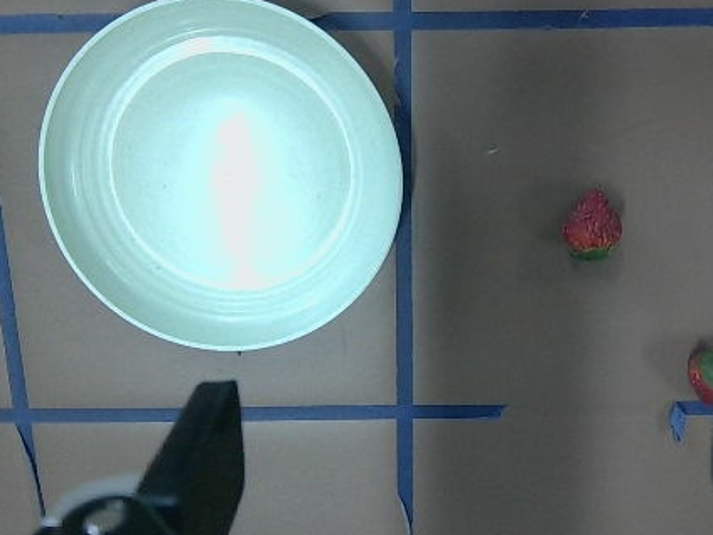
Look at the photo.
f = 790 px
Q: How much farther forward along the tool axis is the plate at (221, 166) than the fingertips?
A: Roughly 291 mm ahead of the tips.
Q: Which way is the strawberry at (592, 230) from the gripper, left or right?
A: For the strawberry at (592, 230), it's right.
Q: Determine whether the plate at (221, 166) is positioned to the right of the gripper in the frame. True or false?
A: False
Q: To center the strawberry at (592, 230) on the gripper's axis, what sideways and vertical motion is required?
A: It's 78 mm right and 32 mm down in the gripper's frame.
